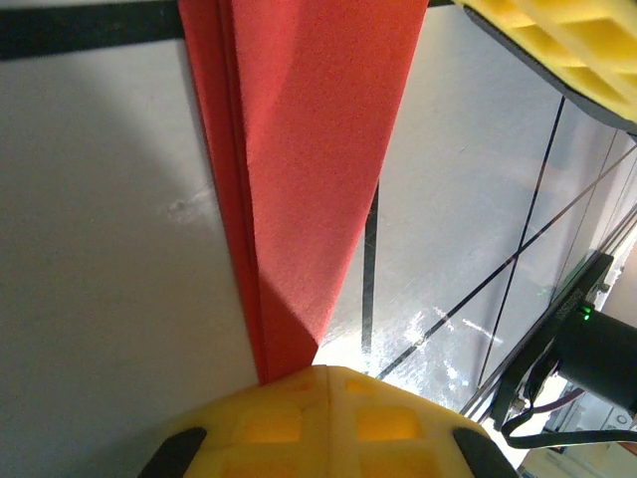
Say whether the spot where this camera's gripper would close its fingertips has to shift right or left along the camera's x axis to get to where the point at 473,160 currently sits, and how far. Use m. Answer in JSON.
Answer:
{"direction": "right", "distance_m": 0.041}

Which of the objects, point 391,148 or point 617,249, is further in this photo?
point 617,249

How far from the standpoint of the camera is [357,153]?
0.232ft

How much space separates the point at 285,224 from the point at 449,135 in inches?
2.00

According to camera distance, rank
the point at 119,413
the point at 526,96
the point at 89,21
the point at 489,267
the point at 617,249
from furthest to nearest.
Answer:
the point at 617,249, the point at 489,267, the point at 526,96, the point at 119,413, the point at 89,21

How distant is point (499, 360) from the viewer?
238mm

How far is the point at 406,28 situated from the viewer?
0.07m

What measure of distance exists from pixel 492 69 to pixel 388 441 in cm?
8.6

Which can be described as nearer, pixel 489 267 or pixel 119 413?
pixel 119 413

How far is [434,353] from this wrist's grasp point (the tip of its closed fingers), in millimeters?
70

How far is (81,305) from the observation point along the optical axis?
0.160 feet

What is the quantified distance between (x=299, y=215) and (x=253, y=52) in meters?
0.03

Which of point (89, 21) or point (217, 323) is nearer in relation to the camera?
point (89, 21)

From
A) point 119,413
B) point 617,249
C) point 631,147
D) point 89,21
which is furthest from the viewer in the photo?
point 617,249

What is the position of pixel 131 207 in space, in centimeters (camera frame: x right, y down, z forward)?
(-2.3, -0.4, 4.8)

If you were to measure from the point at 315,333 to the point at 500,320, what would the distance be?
14.8 cm

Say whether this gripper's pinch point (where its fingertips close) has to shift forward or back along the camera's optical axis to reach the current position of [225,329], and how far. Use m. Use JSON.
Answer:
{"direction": "back", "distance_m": 0.026}

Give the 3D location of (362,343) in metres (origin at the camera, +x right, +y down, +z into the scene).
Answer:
(0.012, 0.027, 0.105)

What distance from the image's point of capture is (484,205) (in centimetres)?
12.4

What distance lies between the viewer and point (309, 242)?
7.1 centimetres

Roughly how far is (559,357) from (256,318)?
31.5 centimetres

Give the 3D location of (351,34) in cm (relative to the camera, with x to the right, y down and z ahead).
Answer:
(0.5, -3.1, 5.9)

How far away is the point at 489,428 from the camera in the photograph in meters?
0.30

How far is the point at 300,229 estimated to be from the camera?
0.07 meters

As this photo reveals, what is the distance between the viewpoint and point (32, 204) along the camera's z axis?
0.135 feet

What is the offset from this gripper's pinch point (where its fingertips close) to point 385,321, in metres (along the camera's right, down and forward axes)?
(0.018, -0.012, 0.015)

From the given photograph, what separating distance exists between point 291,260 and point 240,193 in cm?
1.7
